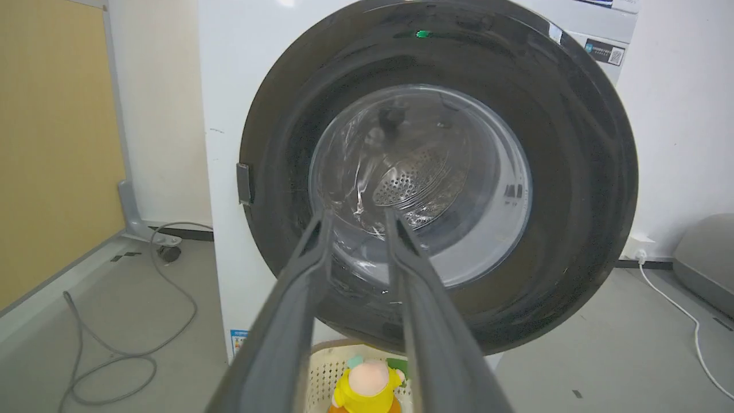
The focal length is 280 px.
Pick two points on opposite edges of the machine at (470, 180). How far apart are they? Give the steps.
Actual size ≈ 55.4 cm
Edges: (209, 180), (636, 180)
Size in pixels = 636 − 209 = 427 px
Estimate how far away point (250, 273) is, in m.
0.511
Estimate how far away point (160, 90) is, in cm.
87.0
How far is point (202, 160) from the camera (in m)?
0.961
